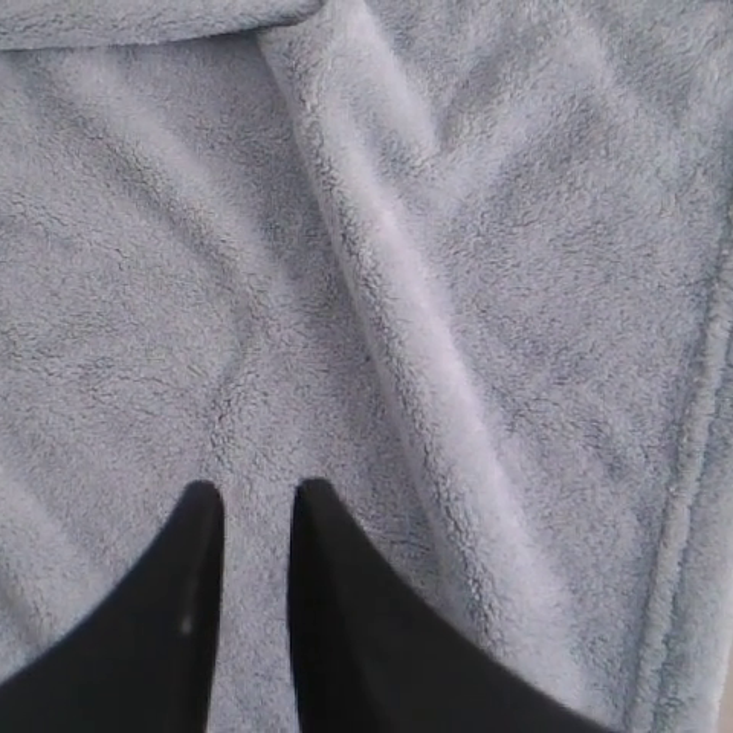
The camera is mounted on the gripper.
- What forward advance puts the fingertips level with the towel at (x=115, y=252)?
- 15.0 centimeters.
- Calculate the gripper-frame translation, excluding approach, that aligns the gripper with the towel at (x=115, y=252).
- Left 4.8 centimeters and up 0.8 centimeters.
